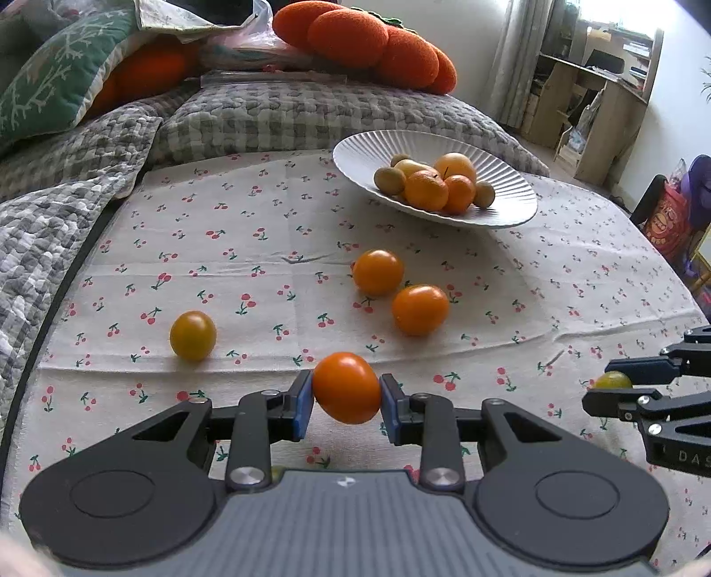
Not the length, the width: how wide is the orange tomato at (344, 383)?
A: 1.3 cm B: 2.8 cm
B
